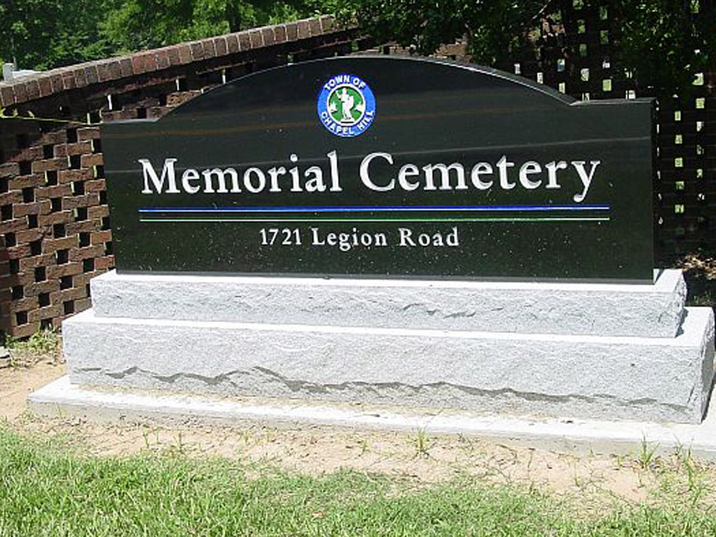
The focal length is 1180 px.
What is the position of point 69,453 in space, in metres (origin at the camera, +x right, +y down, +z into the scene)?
(-1.37, 0.88, 5.63)

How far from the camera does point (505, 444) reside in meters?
5.31

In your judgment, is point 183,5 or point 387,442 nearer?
point 387,442

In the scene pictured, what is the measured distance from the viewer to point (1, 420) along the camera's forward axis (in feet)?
20.7

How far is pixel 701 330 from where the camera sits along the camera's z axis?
17.4 feet

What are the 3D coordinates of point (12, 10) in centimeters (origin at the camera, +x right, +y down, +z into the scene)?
(-1513, -1129, 5181)

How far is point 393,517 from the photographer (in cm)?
458

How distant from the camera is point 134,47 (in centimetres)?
5689

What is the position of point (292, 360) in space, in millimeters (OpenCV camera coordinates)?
(-326, 455, 5875)

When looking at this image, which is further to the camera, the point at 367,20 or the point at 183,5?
the point at 183,5

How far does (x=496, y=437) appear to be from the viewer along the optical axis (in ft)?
17.5

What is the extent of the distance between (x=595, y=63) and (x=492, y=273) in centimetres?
375

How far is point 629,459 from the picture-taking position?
509 cm

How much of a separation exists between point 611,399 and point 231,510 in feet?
5.84

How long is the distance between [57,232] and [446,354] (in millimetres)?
3480

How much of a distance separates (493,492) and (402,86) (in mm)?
1931

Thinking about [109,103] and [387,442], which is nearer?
[387,442]

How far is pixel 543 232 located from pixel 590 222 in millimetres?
222

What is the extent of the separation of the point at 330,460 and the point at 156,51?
3.94m

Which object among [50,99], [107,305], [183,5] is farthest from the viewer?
[183,5]

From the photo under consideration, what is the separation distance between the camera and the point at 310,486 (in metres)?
4.97

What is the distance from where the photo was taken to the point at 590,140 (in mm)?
5234

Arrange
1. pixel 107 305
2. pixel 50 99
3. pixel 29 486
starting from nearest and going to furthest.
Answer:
pixel 29 486 → pixel 107 305 → pixel 50 99
